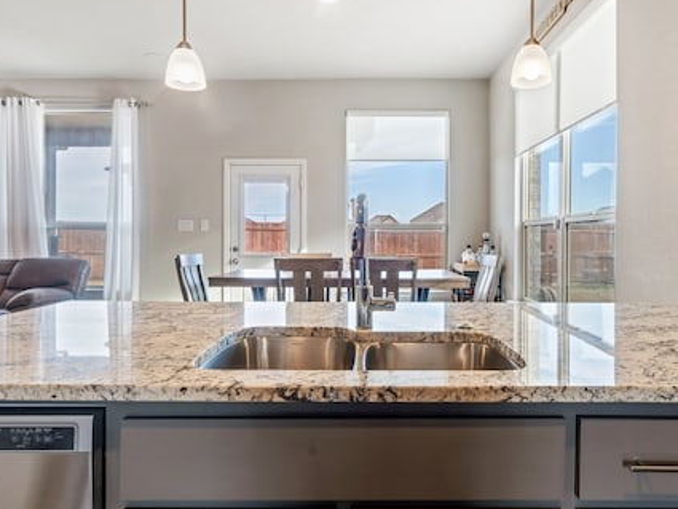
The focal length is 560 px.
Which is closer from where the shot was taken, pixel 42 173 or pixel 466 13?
pixel 466 13

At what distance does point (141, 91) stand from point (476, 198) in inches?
142

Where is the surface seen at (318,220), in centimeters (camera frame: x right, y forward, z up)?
(-20, 574, 34)

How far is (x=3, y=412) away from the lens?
2.83 ft

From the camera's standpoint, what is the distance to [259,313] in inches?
65.7

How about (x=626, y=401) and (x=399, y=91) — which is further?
(x=399, y=91)

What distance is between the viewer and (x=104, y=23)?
447cm

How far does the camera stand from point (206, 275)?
5.84 m

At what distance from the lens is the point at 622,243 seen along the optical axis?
2.73 metres

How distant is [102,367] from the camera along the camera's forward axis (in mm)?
946

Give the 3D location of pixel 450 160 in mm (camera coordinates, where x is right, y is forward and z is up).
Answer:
(1144, 5680, 956)

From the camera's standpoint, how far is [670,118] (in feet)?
7.30

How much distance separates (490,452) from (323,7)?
3852 millimetres

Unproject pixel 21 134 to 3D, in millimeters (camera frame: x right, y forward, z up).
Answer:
(-3172, 5862, 1195)

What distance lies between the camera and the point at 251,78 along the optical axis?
19.1 ft

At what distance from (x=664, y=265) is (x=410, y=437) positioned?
76.6 inches

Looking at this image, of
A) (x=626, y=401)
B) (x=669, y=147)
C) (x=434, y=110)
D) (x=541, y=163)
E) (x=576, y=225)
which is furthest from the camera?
(x=434, y=110)

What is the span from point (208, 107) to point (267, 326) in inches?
192

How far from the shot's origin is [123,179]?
19.0 ft

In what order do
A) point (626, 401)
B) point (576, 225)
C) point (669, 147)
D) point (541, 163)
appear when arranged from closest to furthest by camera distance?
point (626, 401), point (669, 147), point (576, 225), point (541, 163)

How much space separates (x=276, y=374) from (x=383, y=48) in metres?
4.42

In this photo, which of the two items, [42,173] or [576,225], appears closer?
[576,225]

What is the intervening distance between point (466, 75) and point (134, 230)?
12.1 ft
